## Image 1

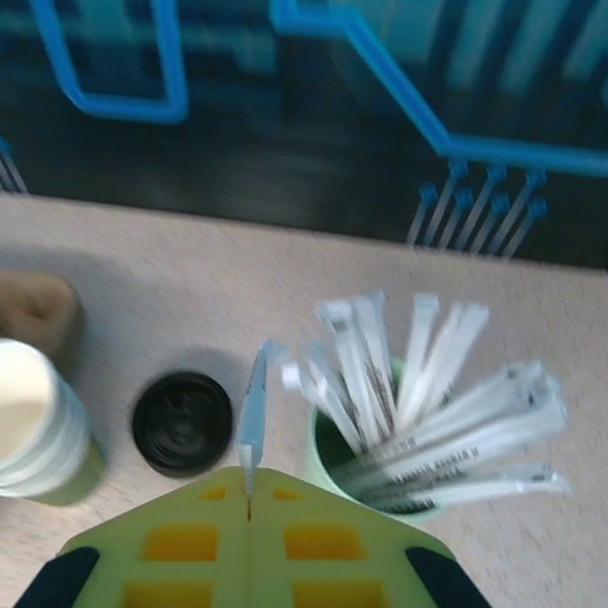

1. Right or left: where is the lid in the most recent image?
left
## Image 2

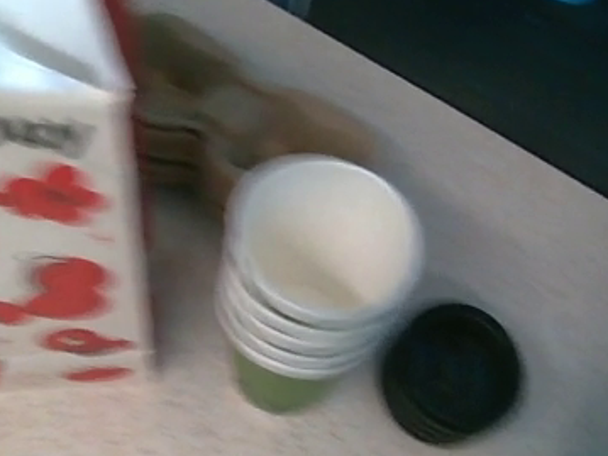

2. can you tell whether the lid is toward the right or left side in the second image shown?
right
